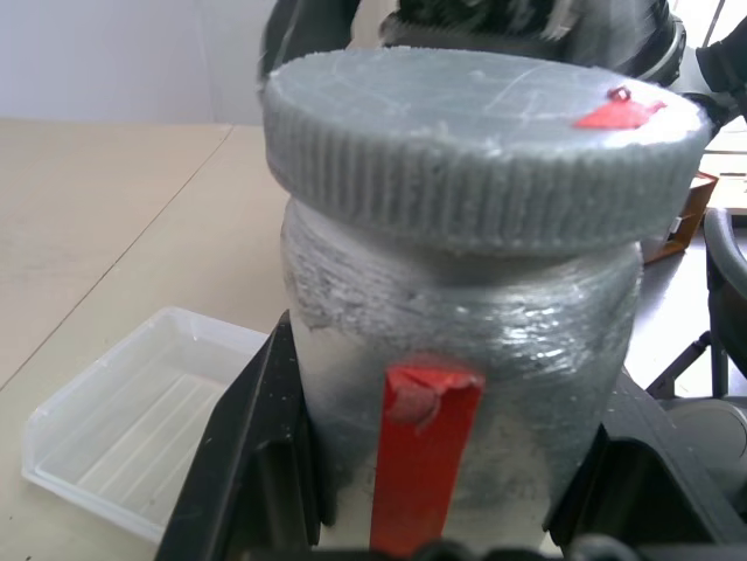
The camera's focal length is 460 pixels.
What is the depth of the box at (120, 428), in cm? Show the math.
Real size ≈ 11.9 cm
Endpoints: (79, 507), (183, 310)
Size in pixels = √((183 - 79)² + (507 - 310)²) = 223 px
Distance from the camera = focal length × real size / size in pixels = 460 × 11.9 / 223 = 24.5 cm
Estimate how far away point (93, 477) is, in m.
0.22
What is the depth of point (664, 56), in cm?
25.9
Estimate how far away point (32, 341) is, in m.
0.31
